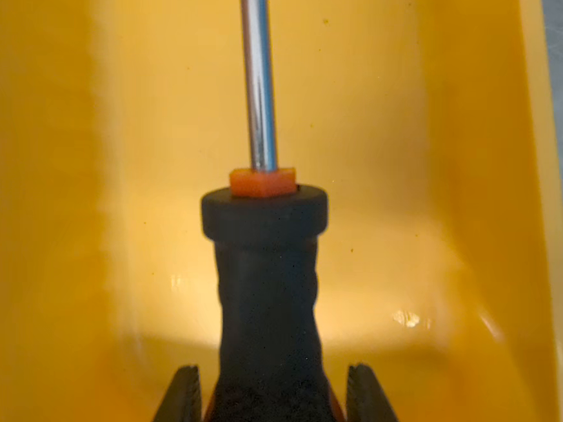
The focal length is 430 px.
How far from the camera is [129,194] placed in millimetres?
190

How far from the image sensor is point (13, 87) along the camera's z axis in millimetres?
146

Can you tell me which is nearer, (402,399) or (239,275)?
(239,275)

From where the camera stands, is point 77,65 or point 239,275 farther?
point 77,65

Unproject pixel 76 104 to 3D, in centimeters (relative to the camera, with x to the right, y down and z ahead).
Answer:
(-8.4, -4.2, 17.4)

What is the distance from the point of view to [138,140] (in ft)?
0.62

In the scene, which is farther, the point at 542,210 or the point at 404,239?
the point at 404,239

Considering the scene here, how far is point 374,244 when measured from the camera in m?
0.18

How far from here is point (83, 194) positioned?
178mm

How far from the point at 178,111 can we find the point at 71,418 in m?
0.11

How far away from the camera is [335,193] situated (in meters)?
0.18

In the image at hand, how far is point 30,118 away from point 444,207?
0.16 meters

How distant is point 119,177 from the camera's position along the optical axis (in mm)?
189

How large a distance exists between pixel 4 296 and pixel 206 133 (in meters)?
0.09

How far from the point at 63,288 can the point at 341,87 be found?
12.9 cm

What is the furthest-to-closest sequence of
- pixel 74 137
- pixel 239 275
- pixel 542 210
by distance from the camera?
pixel 74 137, pixel 542 210, pixel 239 275

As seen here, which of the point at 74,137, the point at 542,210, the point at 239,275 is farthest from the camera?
the point at 74,137

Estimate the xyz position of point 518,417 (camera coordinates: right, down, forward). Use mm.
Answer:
(69, 55, 135)

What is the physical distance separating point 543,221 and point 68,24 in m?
0.18

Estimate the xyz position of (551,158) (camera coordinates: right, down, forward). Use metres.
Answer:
(0.068, -0.013, 0.108)

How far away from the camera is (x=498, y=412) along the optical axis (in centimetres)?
14.6

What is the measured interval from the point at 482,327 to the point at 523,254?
0.05m

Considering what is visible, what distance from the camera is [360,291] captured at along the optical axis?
0.612 ft
